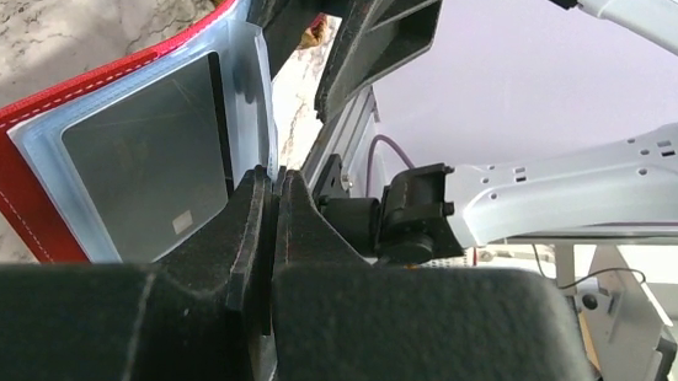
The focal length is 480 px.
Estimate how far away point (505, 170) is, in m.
0.43
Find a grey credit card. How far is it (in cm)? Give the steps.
Pixel: (150, 156)
Edge pixels: (93, 202), (226, 133)
Size in pixels = sqrt((226 - 93)^2 + (202 - 133)^2) = 150 px
Actual size: about 4.8 cm
Depth = focal length * actual size / size in pixels = 480 * 4.8 / 150 = 15.4 cm
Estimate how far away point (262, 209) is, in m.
0.11
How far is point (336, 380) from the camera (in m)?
0.03
